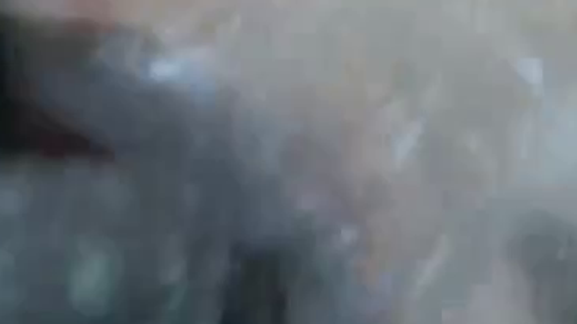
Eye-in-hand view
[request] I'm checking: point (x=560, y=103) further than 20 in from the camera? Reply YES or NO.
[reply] NO.
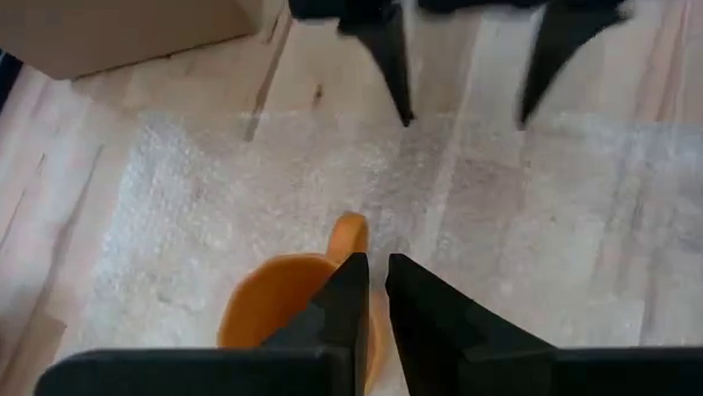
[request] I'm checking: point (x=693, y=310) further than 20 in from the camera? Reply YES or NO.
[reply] NO.
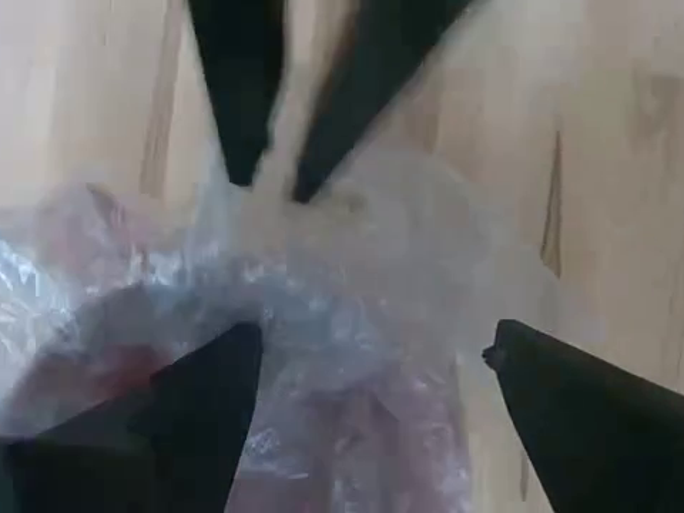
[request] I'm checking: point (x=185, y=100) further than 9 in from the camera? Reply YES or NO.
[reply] NO.
